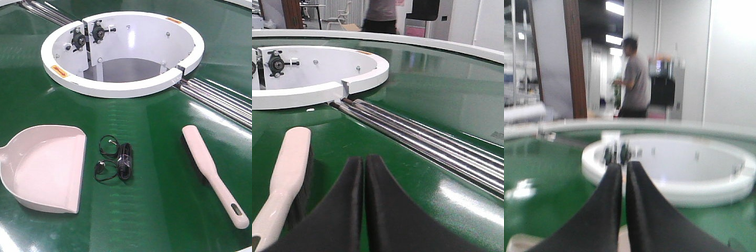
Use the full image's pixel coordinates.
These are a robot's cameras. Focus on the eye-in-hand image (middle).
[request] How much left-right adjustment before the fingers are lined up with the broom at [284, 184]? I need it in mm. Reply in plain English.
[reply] The TCP must translate sideways to align with the broom at [284, 184], by 81 mm left.
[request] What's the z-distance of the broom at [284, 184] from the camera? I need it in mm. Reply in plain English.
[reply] From where the picture was taken, the broom at [284, 184] is about 299 mm away.
